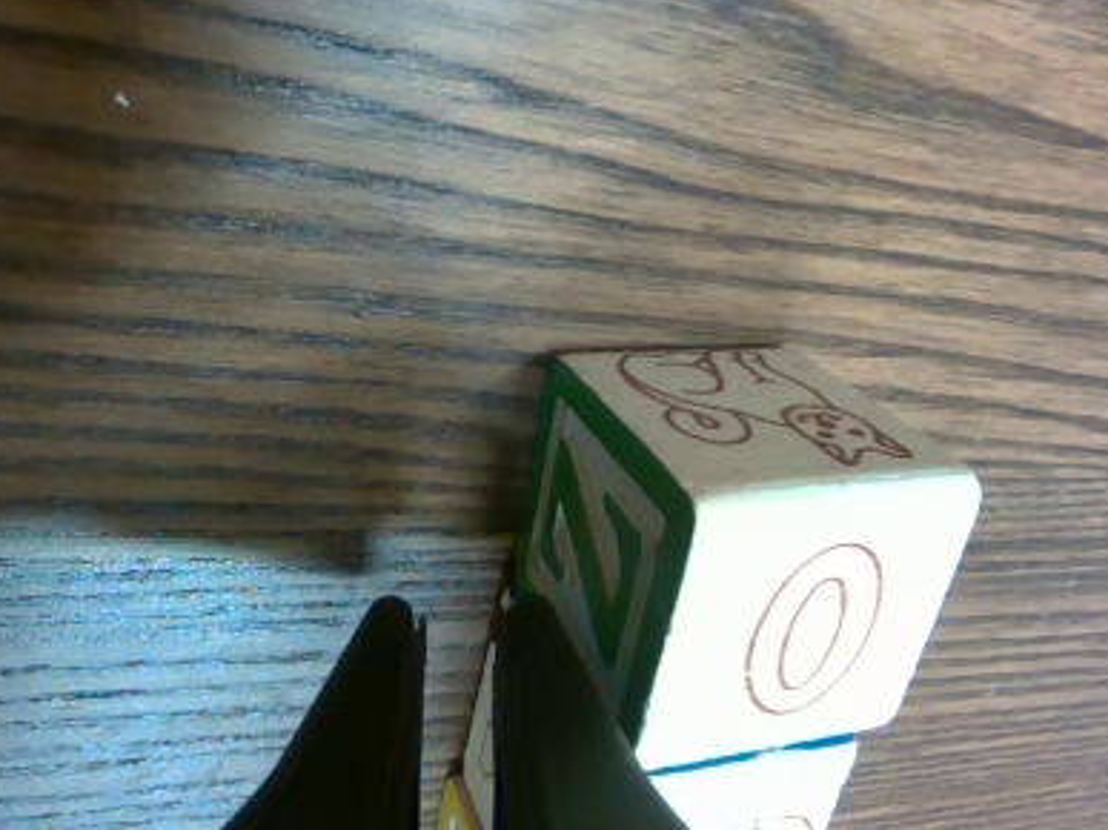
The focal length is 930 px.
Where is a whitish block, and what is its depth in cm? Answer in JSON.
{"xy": [757, 516], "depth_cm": 7.6}
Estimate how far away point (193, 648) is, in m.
0.101
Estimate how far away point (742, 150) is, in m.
0.097
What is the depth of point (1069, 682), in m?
0.159
